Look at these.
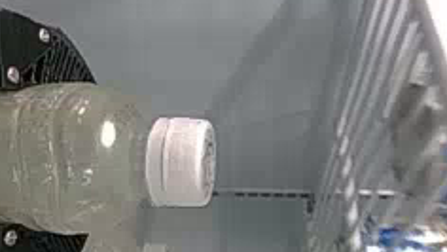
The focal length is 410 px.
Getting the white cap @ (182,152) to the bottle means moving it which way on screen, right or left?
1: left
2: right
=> 1
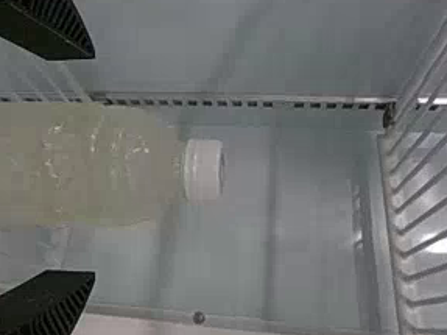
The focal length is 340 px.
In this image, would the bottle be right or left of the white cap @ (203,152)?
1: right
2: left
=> 2
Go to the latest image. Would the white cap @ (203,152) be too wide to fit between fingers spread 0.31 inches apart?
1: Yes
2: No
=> 1
